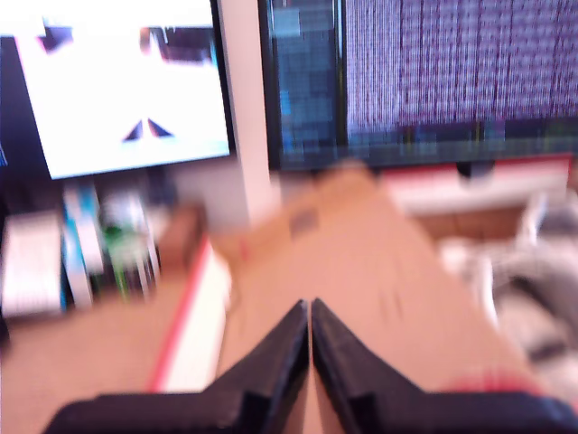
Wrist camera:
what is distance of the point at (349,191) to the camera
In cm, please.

Looks like 46.4cm.

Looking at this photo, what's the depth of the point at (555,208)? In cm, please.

40.0cm from the camera.

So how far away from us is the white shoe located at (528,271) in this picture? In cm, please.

I'd estimate 30.1cm.

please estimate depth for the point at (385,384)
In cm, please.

The camera is 8.1cm from the point at (385,384).

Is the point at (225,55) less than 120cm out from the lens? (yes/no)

Yes

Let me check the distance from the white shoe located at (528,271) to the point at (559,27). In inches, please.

Around 12.6in, point to point.

